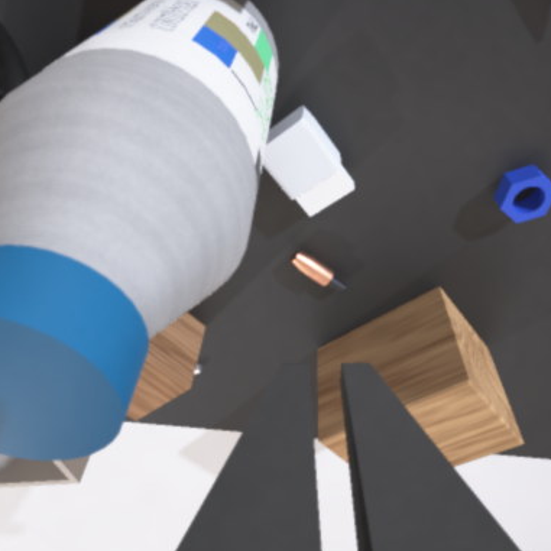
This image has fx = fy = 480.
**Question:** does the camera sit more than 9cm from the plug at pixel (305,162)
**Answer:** Yep.

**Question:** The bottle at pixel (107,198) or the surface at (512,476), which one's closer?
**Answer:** bottle at pixel (107,198)

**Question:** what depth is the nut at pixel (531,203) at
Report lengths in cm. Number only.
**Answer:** 20.4

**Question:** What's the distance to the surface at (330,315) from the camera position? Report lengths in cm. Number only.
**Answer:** 25.7

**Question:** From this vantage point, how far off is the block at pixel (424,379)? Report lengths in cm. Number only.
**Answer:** 20.7

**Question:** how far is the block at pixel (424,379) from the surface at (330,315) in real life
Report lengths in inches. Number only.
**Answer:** 2.6

